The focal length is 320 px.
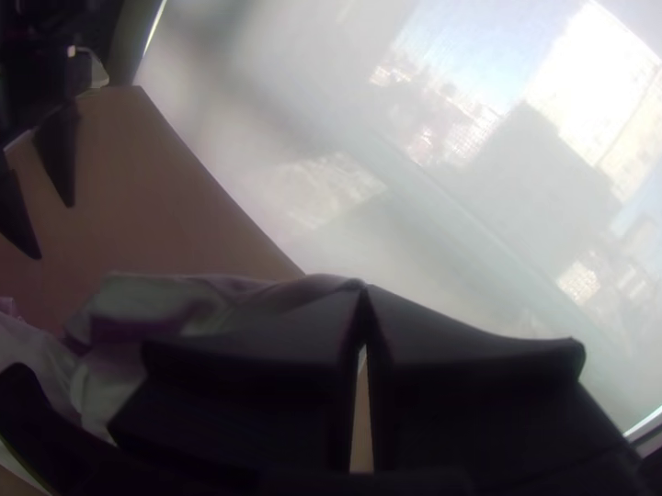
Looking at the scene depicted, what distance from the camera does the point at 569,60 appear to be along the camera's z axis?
0.300 metres

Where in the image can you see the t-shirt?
(145, 308)

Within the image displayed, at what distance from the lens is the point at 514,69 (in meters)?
0.353

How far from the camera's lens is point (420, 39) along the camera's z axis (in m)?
0.410

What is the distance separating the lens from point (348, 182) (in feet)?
1.833

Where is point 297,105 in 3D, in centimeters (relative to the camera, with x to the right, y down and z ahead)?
(-7.0, -27.4, 56.5)

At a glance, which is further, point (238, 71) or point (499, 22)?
point (238, 71)

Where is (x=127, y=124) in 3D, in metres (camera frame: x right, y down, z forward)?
(-0.453, -0.248, 0.545)

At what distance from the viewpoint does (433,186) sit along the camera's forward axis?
0.482m

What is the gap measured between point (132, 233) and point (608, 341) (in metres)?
0.802

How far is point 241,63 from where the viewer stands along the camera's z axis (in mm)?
608

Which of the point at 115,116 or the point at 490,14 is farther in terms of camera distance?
the point at 115,116

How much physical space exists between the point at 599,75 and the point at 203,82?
2.803 feet

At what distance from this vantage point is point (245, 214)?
55.1cm

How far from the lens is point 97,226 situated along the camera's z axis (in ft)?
1.202

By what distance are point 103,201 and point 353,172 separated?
1.421 ft

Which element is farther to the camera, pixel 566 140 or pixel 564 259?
pixel 564 259

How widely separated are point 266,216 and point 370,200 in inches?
9.78
